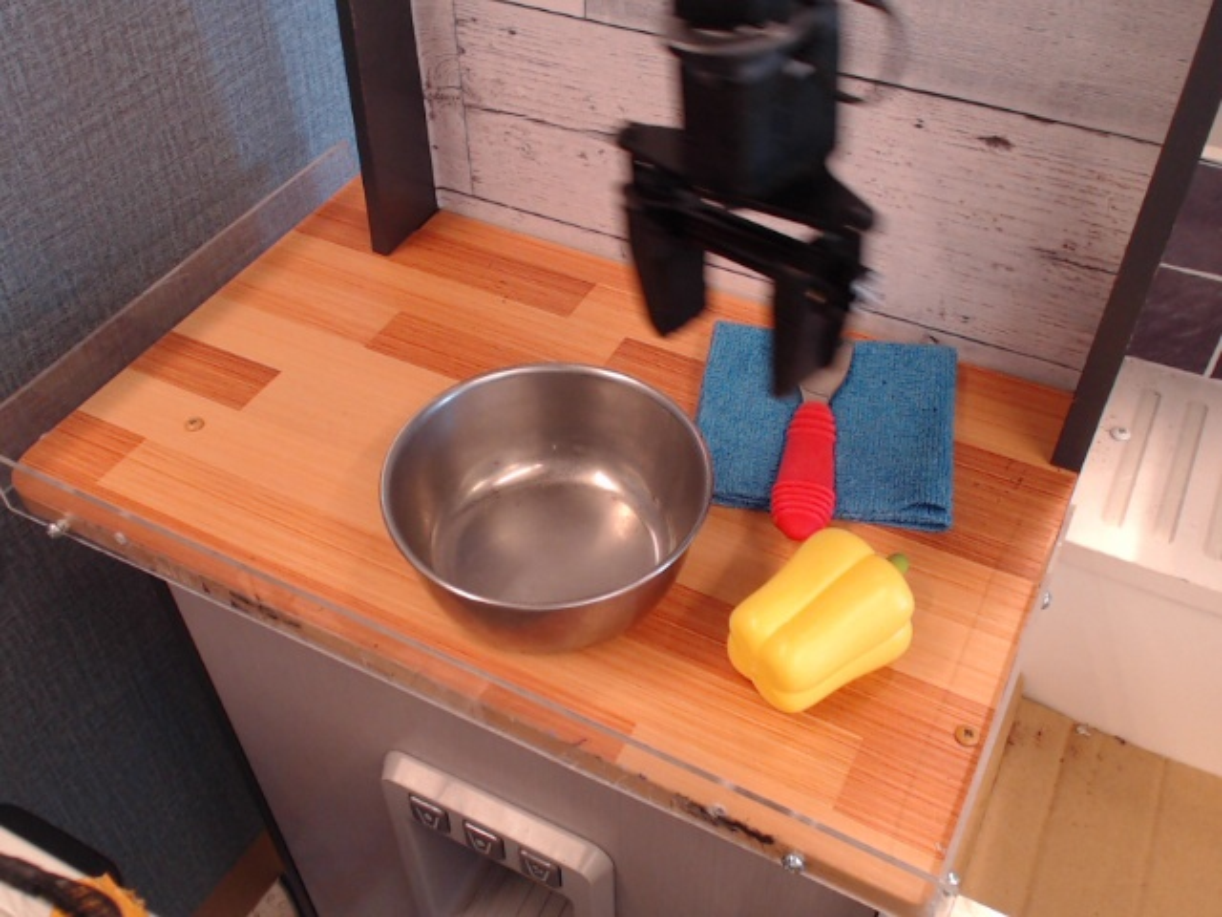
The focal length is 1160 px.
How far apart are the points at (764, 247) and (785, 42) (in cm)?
6.3
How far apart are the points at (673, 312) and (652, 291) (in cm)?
1.5
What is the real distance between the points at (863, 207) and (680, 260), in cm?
8.4
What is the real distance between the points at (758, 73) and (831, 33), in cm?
3.2
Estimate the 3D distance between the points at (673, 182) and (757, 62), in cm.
7.5
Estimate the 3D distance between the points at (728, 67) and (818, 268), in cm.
6.3
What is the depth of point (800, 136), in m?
0.354
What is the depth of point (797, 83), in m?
0.342
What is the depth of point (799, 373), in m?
0.368
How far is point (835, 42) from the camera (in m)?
0.345
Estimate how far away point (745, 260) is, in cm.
37.2
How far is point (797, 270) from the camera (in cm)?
34.3
